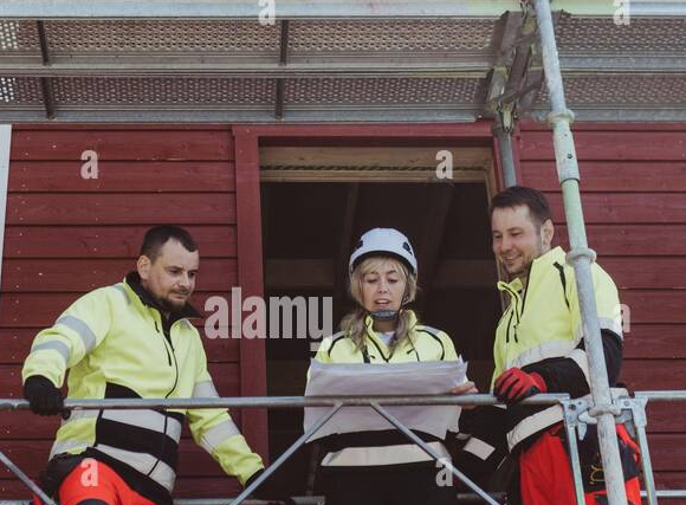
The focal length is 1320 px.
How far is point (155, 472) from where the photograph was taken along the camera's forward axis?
4552 mm

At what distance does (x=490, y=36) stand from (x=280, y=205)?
3.95 metres

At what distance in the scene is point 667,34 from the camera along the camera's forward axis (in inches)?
211

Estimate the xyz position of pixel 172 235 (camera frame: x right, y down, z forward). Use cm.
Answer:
(-65, -6, 503)

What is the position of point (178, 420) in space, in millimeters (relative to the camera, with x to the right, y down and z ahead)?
(-601, 610, 4758)

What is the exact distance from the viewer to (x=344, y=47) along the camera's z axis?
5.32m

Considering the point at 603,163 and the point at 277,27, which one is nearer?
the point at 277,27

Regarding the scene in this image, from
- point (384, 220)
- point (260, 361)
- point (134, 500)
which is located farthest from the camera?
point (384, 220)

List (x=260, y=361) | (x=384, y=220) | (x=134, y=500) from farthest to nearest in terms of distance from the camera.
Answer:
(x=384, y=220) → (x=260, y=361) → (x=134, y=500)

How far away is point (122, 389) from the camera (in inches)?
186

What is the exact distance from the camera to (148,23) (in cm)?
510

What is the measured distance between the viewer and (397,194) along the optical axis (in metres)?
8.76

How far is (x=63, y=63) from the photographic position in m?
5.29

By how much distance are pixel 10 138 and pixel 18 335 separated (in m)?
1.15

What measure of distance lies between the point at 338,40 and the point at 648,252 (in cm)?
238

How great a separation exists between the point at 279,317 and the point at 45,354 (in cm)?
599

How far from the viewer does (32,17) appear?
4.89 m

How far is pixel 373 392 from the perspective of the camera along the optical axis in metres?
4.41

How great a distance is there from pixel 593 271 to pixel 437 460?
83cm

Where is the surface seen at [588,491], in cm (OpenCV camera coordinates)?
(84, 82, 452)

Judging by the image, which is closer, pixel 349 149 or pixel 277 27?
pixel 277 27

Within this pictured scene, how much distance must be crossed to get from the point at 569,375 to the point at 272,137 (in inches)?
112
